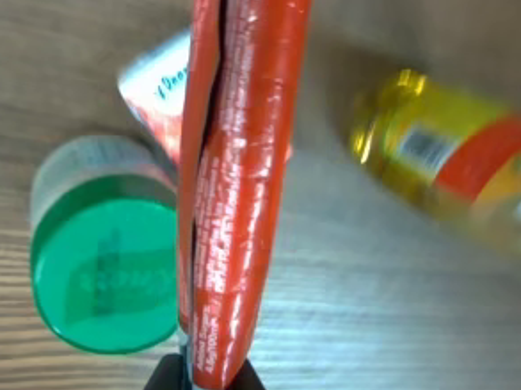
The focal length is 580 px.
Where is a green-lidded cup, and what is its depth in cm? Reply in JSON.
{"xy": [102, 196], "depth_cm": 20.8}
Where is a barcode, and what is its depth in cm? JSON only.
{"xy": [427, 146], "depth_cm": 26.8}
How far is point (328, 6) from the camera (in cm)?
28.4
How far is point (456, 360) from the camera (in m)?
0.40
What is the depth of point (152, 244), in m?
0.21
